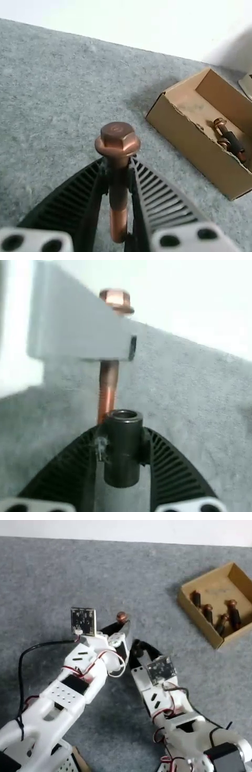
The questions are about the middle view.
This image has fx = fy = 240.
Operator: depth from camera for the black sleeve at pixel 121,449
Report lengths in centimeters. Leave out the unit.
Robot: 10.7
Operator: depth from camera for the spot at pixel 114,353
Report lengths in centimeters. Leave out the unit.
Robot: 10.0
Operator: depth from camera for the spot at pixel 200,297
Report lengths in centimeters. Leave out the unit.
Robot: 38.3
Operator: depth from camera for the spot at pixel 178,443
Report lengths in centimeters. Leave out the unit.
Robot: 21.9
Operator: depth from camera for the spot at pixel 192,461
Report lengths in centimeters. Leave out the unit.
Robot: 20.5
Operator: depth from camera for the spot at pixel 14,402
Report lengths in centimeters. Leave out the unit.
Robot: 22.7
